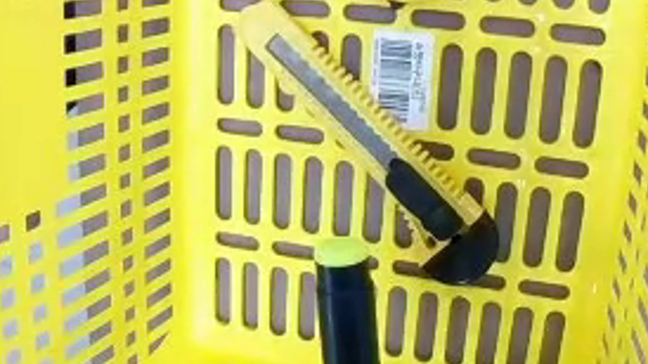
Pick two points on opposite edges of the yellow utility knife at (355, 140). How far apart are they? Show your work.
True span ≈ 14.5 cm
Opposite edges: (239, 21), (486, 273)
Span in pixels = √((486 - 239)² + (273 - 21)²) = 353 px
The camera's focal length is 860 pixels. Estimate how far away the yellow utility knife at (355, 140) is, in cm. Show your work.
Distance from the camera = focal length · true span / span in pixels = 860 · 14.5 / 353 = 35.3 cm
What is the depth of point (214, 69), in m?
0.363
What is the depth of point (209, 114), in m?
0.372
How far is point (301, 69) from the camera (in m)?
0.340
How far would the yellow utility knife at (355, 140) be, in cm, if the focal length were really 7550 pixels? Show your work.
Distance from the camera = focal length · true span / span in pixels = 7550 · 14.5 / 353 = 310.1 cm
